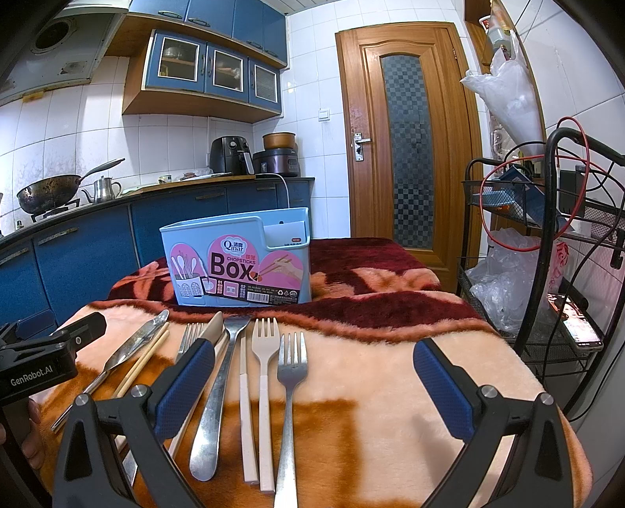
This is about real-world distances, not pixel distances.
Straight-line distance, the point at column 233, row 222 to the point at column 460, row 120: 1475 millimeters.
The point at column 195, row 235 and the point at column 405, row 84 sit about 1521 millimeters from each other.
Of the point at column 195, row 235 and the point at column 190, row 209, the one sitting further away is the point at column 190, row 209.
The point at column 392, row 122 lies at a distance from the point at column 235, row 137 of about 935 millimeters.
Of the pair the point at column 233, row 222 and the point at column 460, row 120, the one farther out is the point at column 460, row 120.
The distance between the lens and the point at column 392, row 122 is 1245 millimeters.
